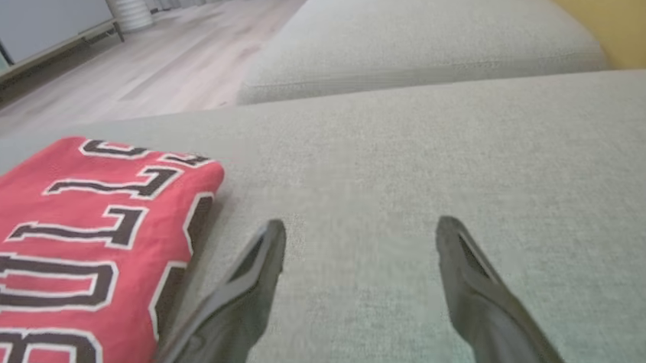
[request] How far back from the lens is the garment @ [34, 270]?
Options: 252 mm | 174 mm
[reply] 174 mm
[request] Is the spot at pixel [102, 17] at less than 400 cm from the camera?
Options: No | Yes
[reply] Yes
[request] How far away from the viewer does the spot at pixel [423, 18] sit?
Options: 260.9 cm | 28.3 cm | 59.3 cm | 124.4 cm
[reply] 59.3 cm
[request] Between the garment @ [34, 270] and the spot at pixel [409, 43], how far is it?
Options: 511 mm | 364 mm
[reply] 511 mm
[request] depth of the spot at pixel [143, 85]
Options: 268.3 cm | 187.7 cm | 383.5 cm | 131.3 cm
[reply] 187.7 cm
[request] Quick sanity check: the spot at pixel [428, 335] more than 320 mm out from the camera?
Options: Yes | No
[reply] No
